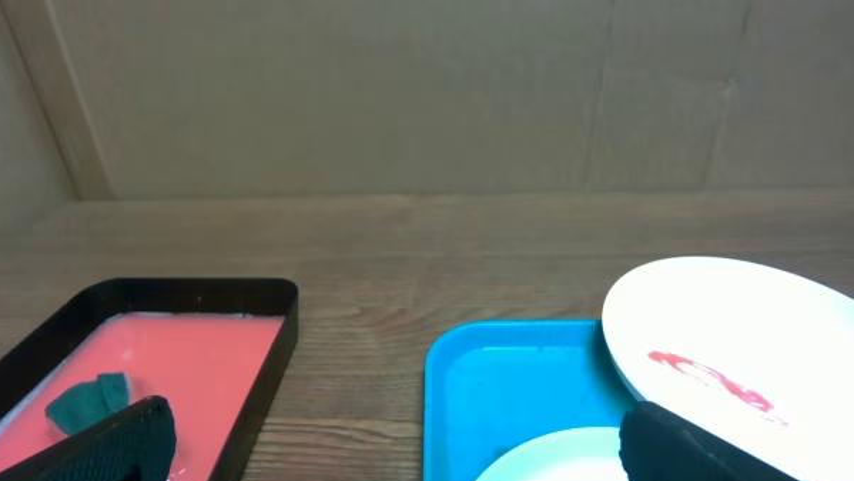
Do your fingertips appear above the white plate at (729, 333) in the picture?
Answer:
No
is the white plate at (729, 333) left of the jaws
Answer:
No
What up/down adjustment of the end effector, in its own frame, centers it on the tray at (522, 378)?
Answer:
Down: 14.3cm
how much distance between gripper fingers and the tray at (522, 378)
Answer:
About 24.6cm
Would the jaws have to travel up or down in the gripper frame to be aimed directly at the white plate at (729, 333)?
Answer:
Down
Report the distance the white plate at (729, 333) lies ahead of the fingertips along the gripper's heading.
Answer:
About 20.4cm
